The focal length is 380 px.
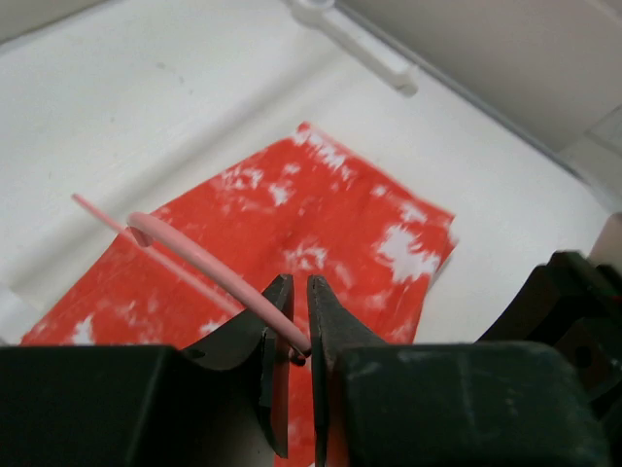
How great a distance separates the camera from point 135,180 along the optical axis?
1.234ft

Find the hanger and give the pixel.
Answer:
[194, 255]

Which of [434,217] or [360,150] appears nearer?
[434,217]

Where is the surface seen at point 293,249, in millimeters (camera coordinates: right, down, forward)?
(-17, 9, 336)

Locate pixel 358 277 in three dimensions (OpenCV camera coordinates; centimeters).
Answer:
(3.8, 3.3, 32.8)

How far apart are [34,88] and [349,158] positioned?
0.343 m

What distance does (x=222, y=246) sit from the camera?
0.332 metres

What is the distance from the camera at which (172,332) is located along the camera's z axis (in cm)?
28.8

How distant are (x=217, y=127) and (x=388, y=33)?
336 mm

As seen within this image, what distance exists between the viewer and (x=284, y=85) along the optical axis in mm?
466

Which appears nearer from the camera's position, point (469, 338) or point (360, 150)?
point (469, 338)

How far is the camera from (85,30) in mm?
446

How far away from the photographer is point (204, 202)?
1.159 ft

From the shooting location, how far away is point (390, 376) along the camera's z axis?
0.032 metres

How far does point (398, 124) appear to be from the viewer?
0.474 meters

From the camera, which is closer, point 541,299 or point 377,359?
point 377,359

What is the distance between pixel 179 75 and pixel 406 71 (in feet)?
0.931

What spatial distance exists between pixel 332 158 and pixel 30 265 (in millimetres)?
291
